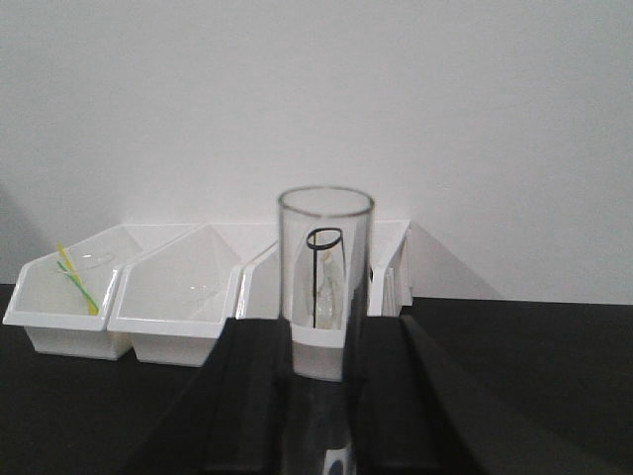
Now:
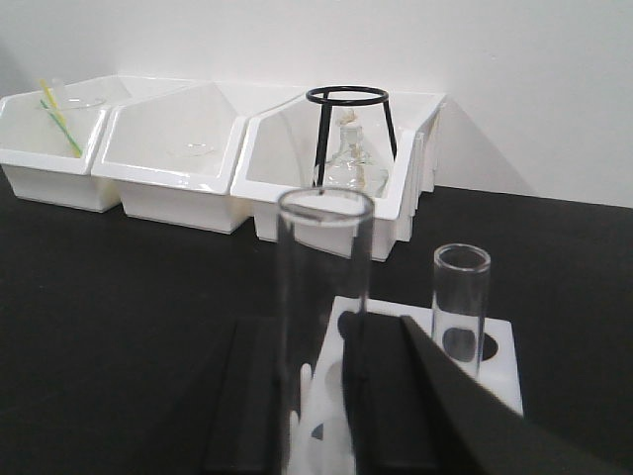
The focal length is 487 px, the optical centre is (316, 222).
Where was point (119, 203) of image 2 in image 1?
[131, 349]
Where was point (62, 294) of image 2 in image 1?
[91, 451]
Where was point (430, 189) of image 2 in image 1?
[409, 303]
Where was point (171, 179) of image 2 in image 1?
[179, 328]
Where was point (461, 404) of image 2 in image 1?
on the gripper
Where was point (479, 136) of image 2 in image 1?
[445, 252]
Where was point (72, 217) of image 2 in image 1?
[90, 368]
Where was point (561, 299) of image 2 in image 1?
[530, 406]
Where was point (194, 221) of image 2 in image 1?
[201, 361]
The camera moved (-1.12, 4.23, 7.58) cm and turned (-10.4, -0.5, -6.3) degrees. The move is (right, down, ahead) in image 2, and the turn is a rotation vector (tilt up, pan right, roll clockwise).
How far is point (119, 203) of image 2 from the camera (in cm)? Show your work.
In image 1: (131, 349)
Lens distortion: small
Corrected for the turn = (131, 349) rotated by (10.4, 0.5, 6.3) degrees = (133, 238)
Disparity in y = 238 - 203 = 35 px
Pixels from centre = 238 - 222 = 16 px
Depth = (focal length × move down - pixels from centre × move ahead) / disparity = (487 × 4.23 - 16 × 7.58) / 35 = (2060.01 - 121.28) / 35 = 1938.73 / 35 = 55.4 cm
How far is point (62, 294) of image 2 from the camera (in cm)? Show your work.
In image 1: (91, 451)
Lens distortion: small
Corrected for the turn = (91, 451) rotated by (10.4, 0.5, 6.3) degrees = (92, 327)
Disparity in y = 327 - 294 = 33 px
Pixels from centre = 327 - 222 = 105 px
Depth = (focal length × move down - pixels from centre × move ahead) / disparity = (487 × 4.23 - 105 × 7.58) / 33 = (2060.01 - 795.9) / 33 = 1264.11 / 33 = 38.3 cm
